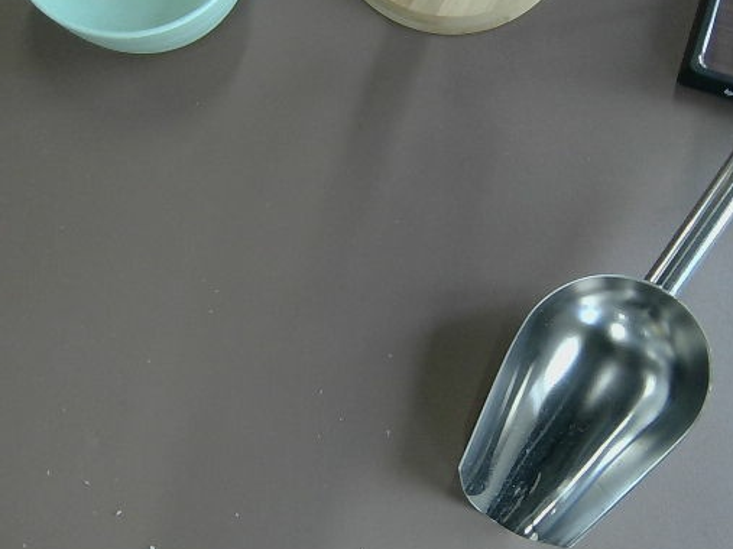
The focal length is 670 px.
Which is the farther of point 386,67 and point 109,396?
point 386,67

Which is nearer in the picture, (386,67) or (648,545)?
(648,545)

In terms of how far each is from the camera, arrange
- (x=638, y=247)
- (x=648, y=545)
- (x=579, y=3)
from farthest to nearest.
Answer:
(x=579, y=3), (x=638, y=247), (x=648, y=545)

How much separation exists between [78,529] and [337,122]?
27.2 cm

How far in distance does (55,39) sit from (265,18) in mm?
129

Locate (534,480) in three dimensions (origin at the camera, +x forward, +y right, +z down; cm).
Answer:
(34.8, 8.8, 10.8)

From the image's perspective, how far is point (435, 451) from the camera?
367 millimetres

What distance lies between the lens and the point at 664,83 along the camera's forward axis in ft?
1.33

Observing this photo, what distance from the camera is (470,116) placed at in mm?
403

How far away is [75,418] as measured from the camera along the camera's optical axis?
0.37 metres

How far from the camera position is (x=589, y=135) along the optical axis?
1.310ft

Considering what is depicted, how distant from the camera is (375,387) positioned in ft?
1.23

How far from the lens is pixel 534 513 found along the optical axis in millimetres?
345

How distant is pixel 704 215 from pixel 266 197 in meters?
0.24

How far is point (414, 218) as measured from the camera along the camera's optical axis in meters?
0.39

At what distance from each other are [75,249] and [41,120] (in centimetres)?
8.4

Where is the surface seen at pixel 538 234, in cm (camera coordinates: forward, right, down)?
(38.9, 10.0, -2.3)

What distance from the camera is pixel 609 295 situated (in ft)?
1.14

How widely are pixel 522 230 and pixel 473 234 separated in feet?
0.09

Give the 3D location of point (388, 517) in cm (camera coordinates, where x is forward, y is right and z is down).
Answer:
(36.1, 1.2, 13.3)

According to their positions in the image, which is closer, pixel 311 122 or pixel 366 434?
pixel 366 434

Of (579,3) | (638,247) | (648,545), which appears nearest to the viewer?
(648,545)

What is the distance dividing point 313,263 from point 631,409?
0.19 m
